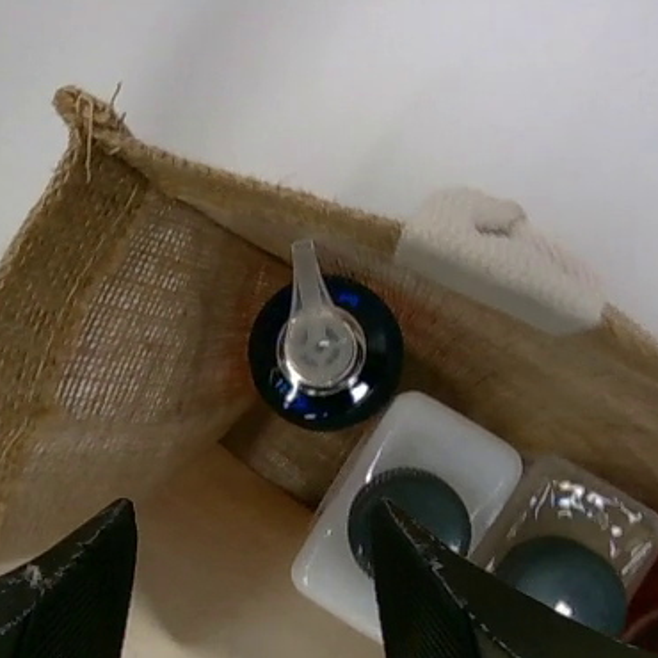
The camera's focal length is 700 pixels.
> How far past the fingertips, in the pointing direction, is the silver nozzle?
Roughly 3 inches
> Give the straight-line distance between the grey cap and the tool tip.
Roughly 4 inches
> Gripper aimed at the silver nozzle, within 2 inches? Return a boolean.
True
